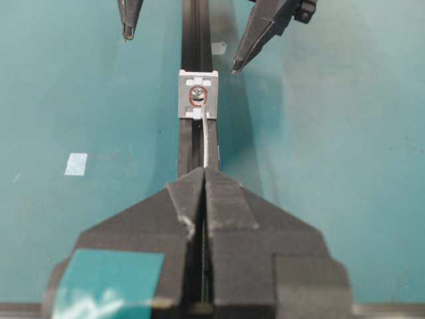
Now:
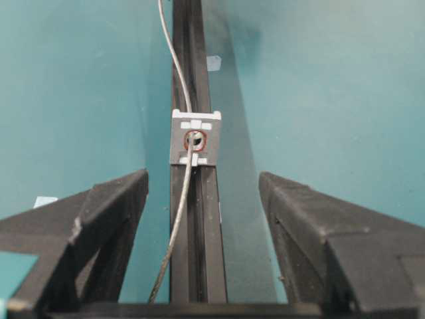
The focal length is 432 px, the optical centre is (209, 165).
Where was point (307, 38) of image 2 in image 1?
[305, 25]
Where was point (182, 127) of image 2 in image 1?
[187, 84]
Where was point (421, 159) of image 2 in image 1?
[402, 124]
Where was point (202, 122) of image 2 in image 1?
[203, 79]
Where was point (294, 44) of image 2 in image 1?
[292, 31]
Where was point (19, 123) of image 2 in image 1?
[53, 98]
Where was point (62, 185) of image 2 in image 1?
[89, 144]
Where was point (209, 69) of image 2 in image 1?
[214, 52]
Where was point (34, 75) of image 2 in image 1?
[64, 59]
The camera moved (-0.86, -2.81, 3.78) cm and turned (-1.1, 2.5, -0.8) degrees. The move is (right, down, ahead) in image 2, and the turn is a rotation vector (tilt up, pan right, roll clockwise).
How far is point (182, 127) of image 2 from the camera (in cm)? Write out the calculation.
Match in image 1: (187, 84)
Lens distortion: small
With the camera's turn undone = (187, 84) rotated by (1.1, -2.5, 0.8) degrees = (169, 75)
Shift in y = 75 − 127 = -52 px
Pixels from centre = 75 − 165 = -90 px
Depth = (focal length × move down − pixels from centre × move ahead) / shift = (432 × (-2.81) − (-90) × 3.78) / (-52) = (-1213.92 − (-340.2)) / (-52) = -873.72 / (-52) = 16.8 cm
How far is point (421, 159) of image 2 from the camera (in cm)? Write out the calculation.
Match in image 1: (402, 124)
Lens distortion: small
With the camera's turn undone = (402, 124) rotated by (1.1, -2.5, 0.8) degrees = (381, 119)
Shift in x = 381 − 421 = -40 px
Pixels from centre = 381 − 209 = 172 px
Depth = (focal length × move right − pixels from centre × move ahead) / shift = (432 × (-0.86) − 172 × 3.78) / (-40) = (-371.52 − 650.16) / (-40) = -1021.68 / (-40) = 25.5 cm
